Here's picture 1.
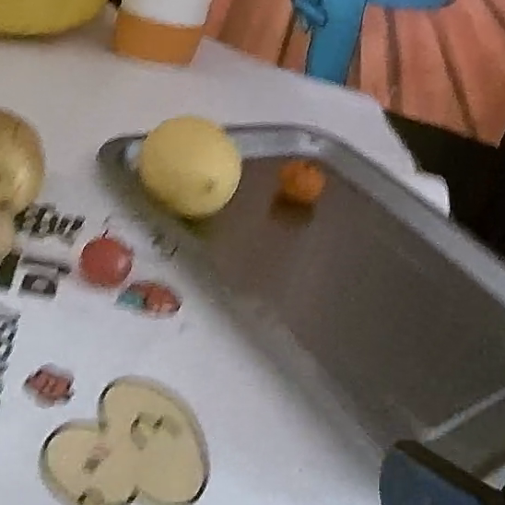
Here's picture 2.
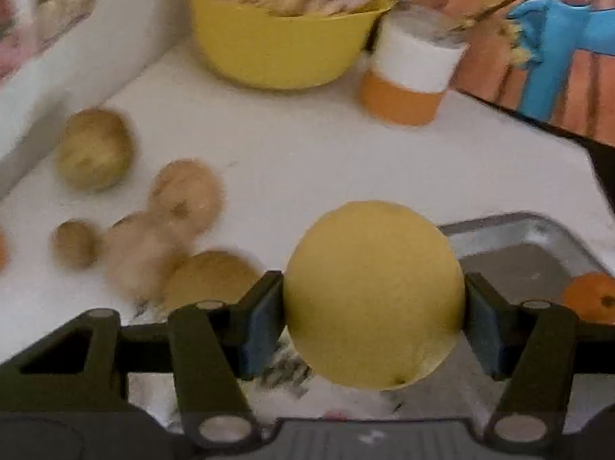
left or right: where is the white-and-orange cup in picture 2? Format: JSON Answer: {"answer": "right"}
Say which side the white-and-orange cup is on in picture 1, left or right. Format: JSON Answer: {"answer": "left"}
